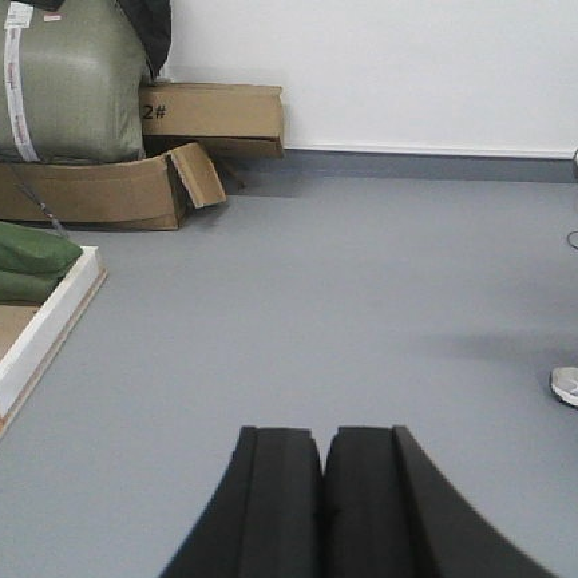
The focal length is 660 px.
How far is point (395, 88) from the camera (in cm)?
251.8
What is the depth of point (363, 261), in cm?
209.8
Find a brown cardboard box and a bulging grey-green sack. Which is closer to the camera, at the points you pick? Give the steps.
Brown cardboard box: at (236, 119), depth ~ 231.5 cm
Bulging grey-green sack: at (78, 56), depth ~ 202.6 cm
Depths: 202.6 < 231.5
Closer to the camera: bulging grey-green sack
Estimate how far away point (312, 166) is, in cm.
270.8
